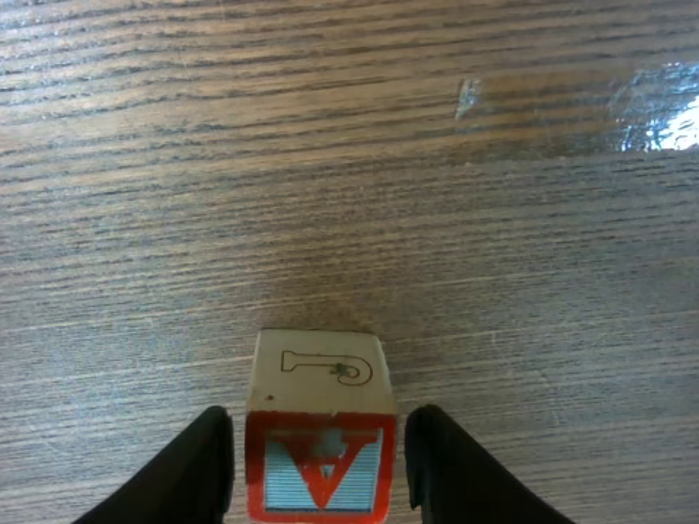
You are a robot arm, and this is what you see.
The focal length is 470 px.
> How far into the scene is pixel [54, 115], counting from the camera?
9.4cm.
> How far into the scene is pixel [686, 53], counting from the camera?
9.9cm.
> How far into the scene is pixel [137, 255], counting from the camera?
10.5cm.
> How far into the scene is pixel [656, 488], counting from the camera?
14.2cm.
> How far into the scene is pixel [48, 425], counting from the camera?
11.9cm.
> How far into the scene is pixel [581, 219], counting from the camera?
11.0cm.
